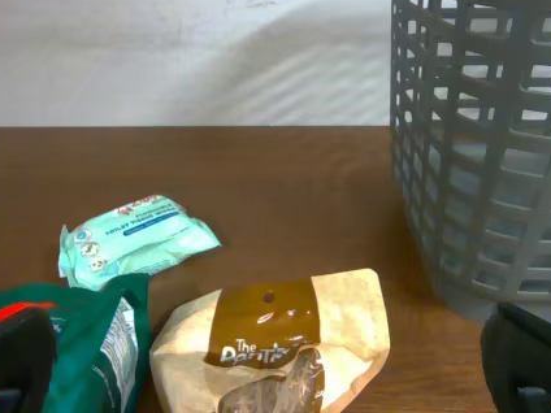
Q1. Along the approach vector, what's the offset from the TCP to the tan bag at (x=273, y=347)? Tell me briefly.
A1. Around 4.1 inches to go.

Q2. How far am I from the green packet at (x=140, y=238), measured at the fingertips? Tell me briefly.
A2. Around 10.8 inches, I'd say.

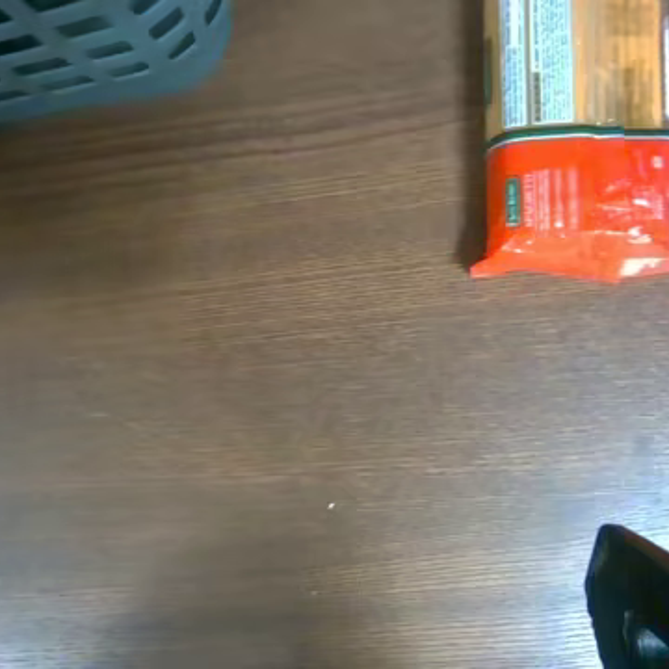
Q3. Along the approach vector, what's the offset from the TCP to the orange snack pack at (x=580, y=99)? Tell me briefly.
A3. Around 9.1 inches to go.

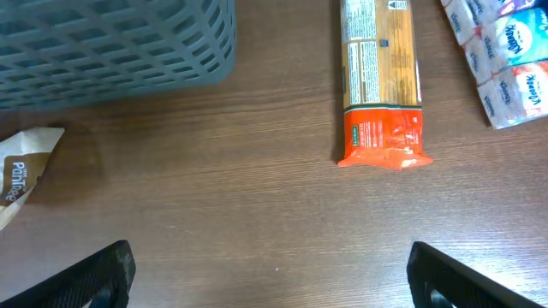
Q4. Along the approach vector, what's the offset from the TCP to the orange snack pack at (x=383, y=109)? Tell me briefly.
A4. Around 9.0 inches to go.

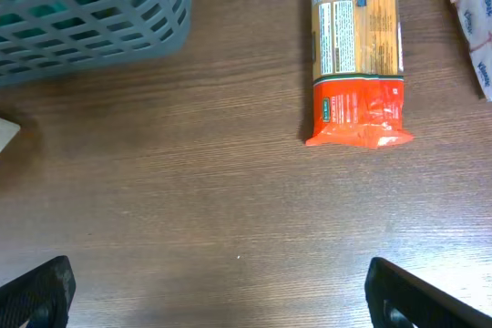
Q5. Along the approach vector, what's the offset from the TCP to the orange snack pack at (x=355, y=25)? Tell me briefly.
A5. Around 10.0 inches to go.

